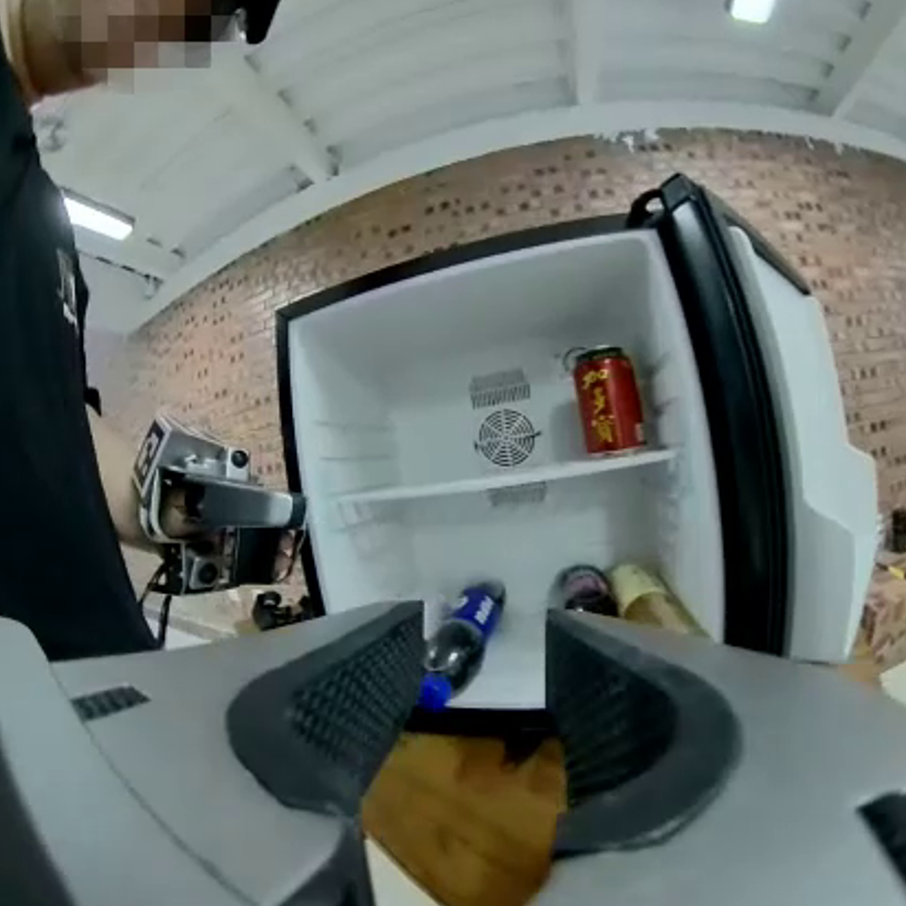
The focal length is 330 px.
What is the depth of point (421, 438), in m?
0.514
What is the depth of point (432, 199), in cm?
138.8
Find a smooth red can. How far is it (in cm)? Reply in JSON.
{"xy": [608, 403], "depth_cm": 33.5}
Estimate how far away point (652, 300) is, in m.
0.290
